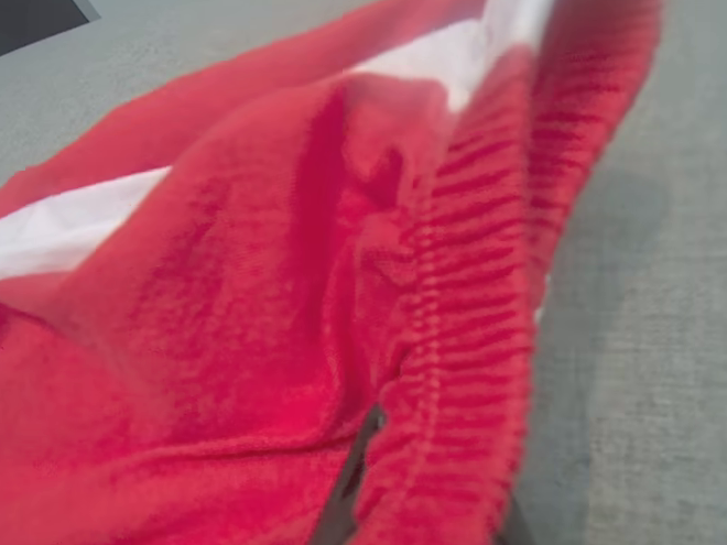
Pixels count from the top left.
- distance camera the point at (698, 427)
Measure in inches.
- 3.1 inches
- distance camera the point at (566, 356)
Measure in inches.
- 3.8 inches
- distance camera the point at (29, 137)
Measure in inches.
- 10.9 inches
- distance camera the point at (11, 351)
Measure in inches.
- 5.2 inches
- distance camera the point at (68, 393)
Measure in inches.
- 4.7 inches
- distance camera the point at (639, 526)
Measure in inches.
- 3.0 inches
